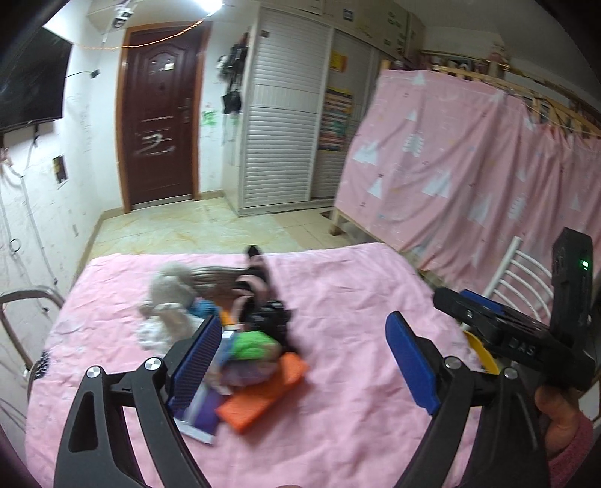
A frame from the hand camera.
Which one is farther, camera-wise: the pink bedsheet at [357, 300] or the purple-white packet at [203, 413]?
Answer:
the pink bedsheet
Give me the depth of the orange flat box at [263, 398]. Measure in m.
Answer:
0.166 meters
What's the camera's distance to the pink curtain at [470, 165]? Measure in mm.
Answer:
1011 millimeters
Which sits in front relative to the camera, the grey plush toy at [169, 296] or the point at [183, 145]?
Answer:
the grey plush toy at [169, 296]
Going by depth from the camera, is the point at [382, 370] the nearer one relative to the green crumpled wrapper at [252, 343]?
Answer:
no
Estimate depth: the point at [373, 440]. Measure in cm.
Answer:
15.3 centimeters
